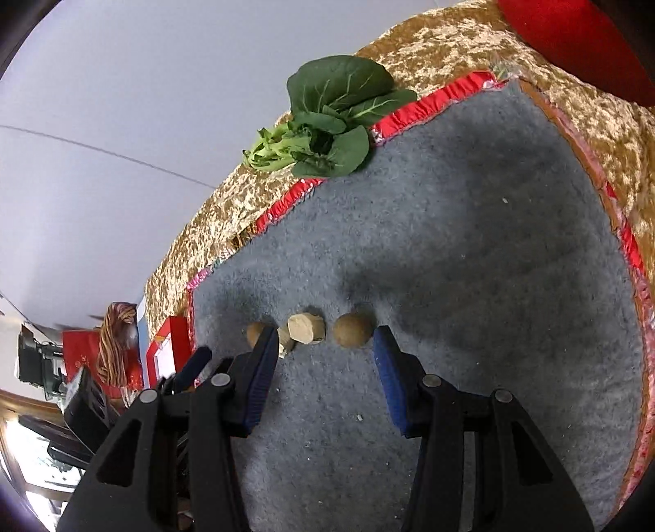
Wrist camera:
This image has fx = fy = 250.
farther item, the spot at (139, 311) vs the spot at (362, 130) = the spot at (139, 311)
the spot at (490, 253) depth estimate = 10.6 cm
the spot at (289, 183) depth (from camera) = 21.8 cm
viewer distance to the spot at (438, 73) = 13.4 cm
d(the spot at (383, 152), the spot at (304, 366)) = 16.1 cm
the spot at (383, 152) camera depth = 14.3 cm
